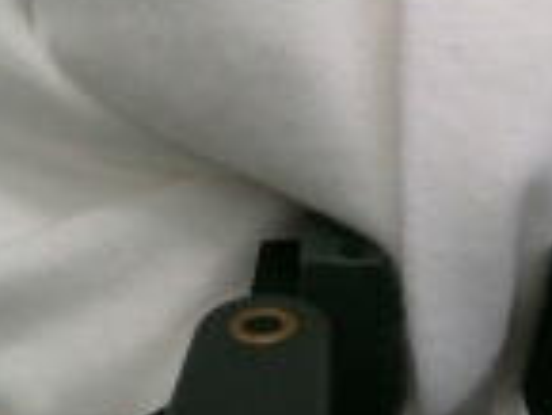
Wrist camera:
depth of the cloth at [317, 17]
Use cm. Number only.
8.3
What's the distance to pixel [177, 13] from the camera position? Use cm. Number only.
8.8
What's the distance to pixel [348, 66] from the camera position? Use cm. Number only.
8.2
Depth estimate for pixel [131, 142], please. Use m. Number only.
0.098
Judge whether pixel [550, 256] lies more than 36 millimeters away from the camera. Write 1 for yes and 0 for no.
1
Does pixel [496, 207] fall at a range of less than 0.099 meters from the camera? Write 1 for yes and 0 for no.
1
